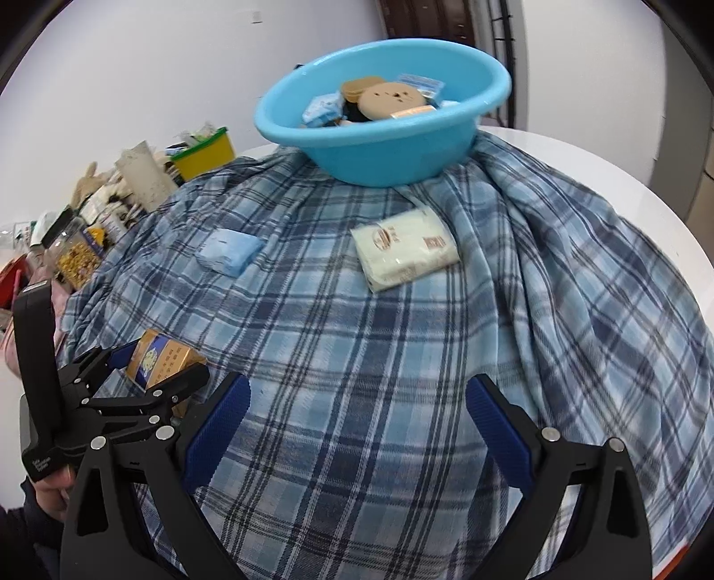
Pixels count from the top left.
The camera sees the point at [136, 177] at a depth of 15 in.
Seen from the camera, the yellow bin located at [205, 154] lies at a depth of 18 in.
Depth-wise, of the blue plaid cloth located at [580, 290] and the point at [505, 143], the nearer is the blue plaid cloth located at [580, 290].
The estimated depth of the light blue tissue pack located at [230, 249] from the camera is 10 in.
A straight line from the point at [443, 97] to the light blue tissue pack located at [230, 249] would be 13 in long.
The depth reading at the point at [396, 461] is 5 in.
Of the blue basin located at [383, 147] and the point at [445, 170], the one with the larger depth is the point at [445, 170].
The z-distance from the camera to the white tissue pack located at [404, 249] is 8 in.
